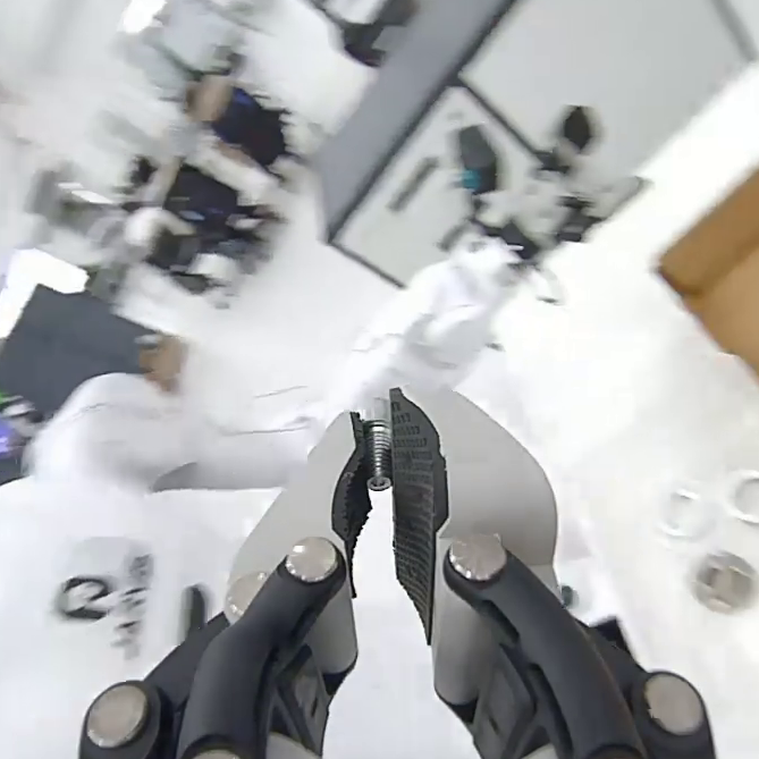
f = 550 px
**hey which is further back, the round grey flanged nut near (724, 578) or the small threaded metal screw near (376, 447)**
round grey flanged nut

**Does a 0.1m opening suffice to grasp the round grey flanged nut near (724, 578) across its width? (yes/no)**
yes

